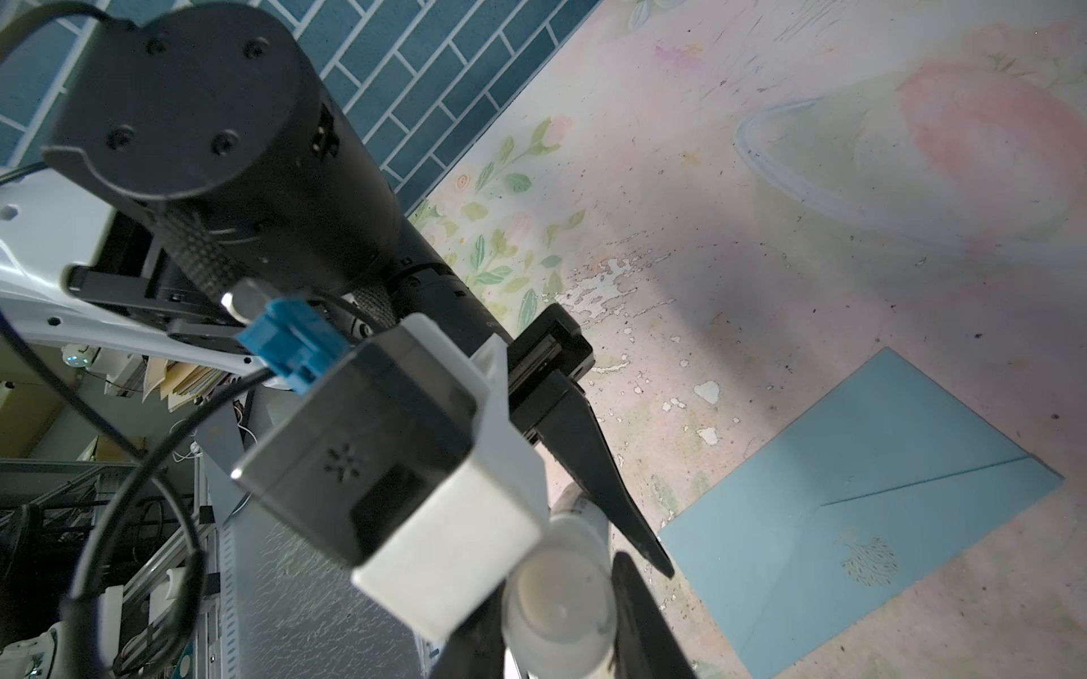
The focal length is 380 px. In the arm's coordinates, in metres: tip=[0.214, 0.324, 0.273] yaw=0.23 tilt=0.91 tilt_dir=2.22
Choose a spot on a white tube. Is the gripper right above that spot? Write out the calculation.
White tube: at (555, 611)
Spot straight below the gripper: (548, 574)
Gap right in the image ≈ 0.008 m
Gap up in the image ≈ -0.005 m
Image right, in the arm's axes = (cos(yaw), sin(yaw)) = (cos(0.23), sin(0.23)) = (0.974, 0.228)
Image up, in the arm's axes = (-sin(yaw), cos(yaw)) = (-0.228, 0.974)
Move = gap right × image right + gap up × image up = 0.008 × (0.974, 0.228) + (-0.005) × (-0.228, 0.974) = (0.009, -0.003) m
Goal = tip + move = (0.214, 0.324) + (0.009, -0.003) = (0.223, 0.321) m
Distance to move = √(0.009² + (-0.003)²) = 0.009 m
Lined up (within 0.02 m)? 0.009 < 0.02, so yes
